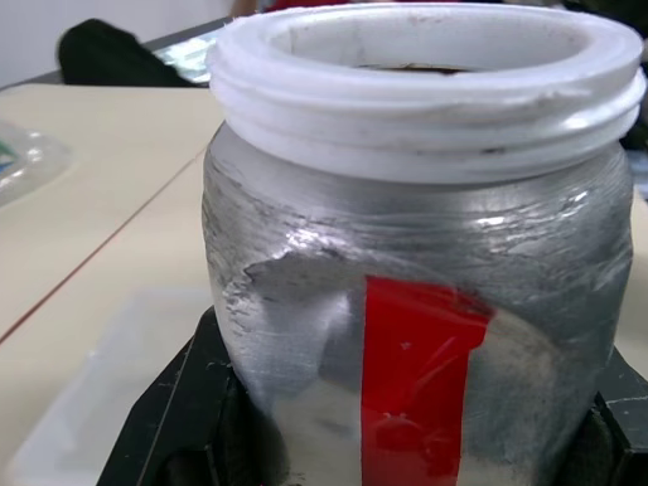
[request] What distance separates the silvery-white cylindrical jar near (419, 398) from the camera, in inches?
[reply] 2.1
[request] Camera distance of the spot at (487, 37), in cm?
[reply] 6.9
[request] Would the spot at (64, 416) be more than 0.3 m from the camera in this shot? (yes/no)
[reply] no
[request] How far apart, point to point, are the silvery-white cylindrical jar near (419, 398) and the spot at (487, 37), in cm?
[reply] 4.9
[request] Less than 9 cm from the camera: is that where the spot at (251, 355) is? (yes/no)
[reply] yes
